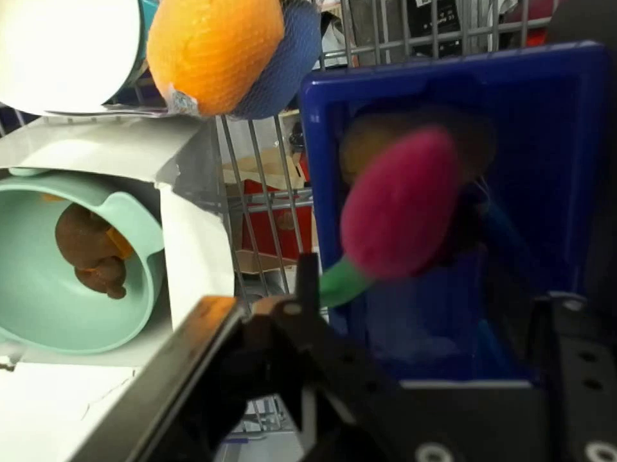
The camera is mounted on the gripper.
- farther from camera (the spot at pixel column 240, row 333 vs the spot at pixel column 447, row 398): spot at pixel column 240, row 333
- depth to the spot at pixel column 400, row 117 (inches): 8.7
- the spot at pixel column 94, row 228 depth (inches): 10.6
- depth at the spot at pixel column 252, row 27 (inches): 9.1
